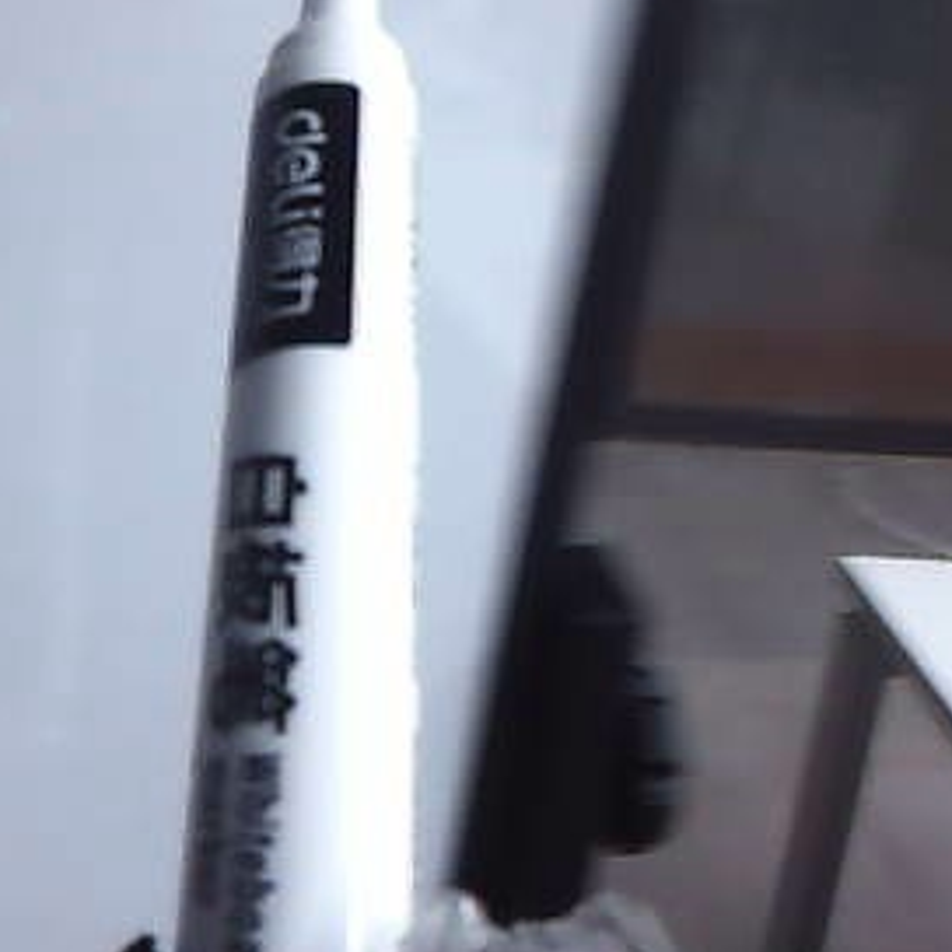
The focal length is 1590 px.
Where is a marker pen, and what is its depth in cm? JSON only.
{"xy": [302, 796], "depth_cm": 9.2}
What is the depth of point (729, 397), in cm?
351.8
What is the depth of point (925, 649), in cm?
121.6
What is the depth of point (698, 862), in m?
2.179
